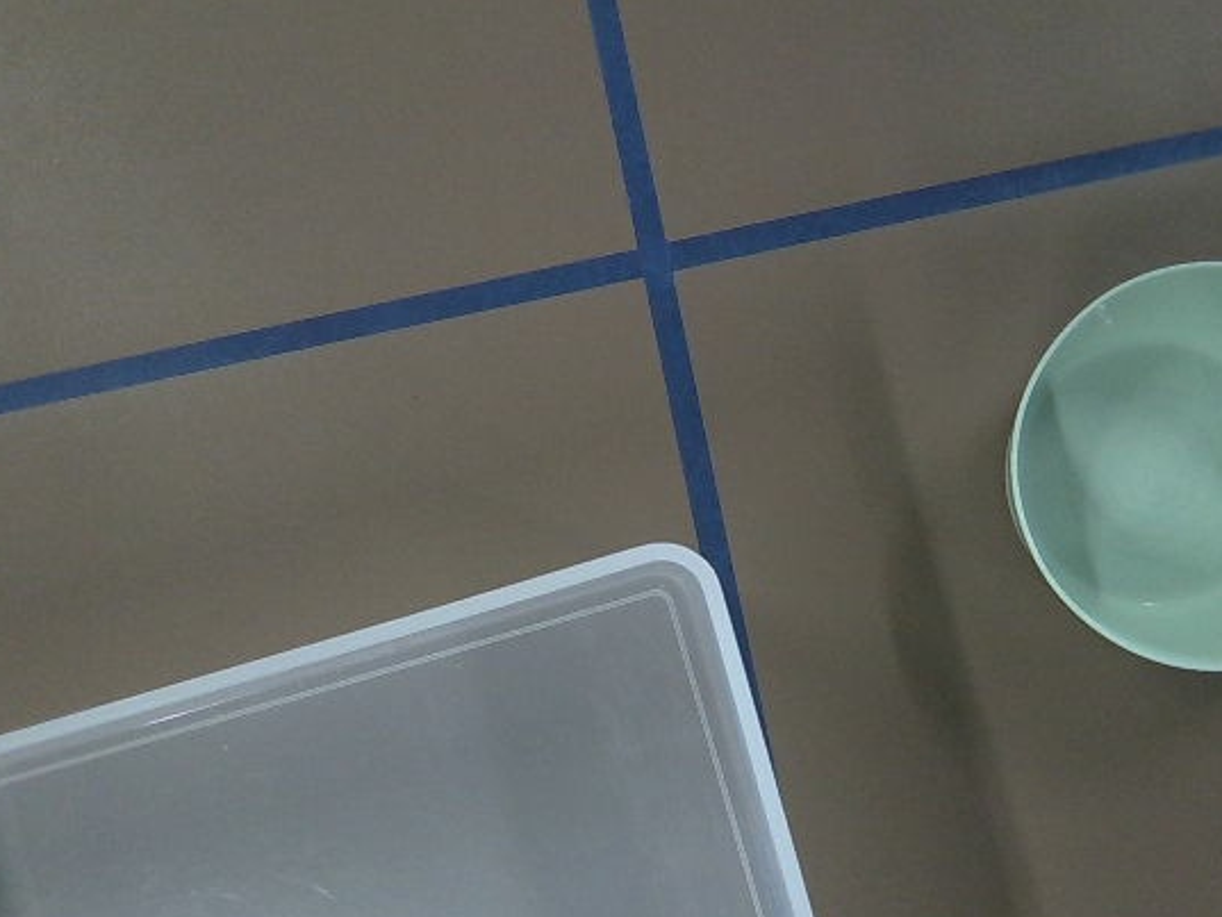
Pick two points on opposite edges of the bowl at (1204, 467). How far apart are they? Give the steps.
Real size ≈ 12.1 cm
Edge pixels: (1199, 262), (1199, 670)
Size in the image = 670 − 262 = 408 px
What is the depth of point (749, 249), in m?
0.355
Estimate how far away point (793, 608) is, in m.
0.352
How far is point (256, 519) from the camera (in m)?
0.355
